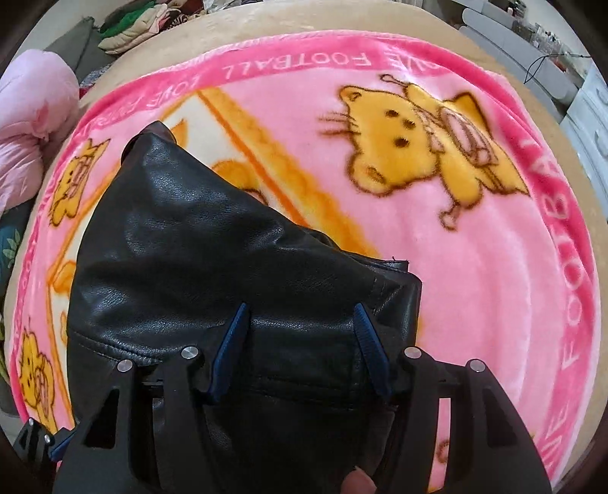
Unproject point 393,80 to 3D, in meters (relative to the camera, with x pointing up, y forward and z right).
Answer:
(0.218, 0.226, 0.118)

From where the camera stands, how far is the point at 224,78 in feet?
0.90

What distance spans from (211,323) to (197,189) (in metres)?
0.07

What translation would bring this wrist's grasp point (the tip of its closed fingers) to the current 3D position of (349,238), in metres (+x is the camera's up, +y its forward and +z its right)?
(0.044, 0.034, 0.032)

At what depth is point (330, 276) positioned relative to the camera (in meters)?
0.12

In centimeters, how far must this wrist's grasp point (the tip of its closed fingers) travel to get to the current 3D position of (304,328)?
1.9

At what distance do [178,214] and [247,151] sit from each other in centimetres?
11.8

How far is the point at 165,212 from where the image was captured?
114 mm

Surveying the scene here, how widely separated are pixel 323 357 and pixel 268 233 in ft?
0.22

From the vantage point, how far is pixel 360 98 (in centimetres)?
21.4

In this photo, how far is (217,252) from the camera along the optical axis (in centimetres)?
11.3

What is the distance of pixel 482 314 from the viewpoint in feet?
0.41

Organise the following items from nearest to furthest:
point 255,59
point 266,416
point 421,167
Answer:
point 266,416, point 421,167, point 255,59

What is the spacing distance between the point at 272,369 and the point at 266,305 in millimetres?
33

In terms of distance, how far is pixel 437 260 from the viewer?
14.6 centimetres

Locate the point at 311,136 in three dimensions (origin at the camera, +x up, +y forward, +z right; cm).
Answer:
(10.5, 19.9, 0.8)

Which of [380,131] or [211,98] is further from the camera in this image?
[211,98]

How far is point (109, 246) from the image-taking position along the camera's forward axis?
108 millimetres

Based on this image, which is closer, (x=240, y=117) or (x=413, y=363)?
(x=413, y=363)

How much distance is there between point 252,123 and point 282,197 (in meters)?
0.11

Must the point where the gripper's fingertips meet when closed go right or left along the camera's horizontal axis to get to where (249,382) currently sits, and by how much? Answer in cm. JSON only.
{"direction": "left", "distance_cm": 2.6}

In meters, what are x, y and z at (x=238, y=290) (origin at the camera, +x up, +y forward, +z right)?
(-0.020, 0.113, -0.032)

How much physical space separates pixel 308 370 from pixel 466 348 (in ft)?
0.37

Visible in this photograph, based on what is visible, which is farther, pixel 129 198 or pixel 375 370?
pixel 129 198

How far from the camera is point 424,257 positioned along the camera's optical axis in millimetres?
149

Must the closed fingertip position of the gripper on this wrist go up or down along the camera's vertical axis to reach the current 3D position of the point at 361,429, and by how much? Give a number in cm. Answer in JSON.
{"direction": "down", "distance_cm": 5.1}

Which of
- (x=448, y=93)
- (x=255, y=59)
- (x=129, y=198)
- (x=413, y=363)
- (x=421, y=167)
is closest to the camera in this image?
(x=413, y=363)
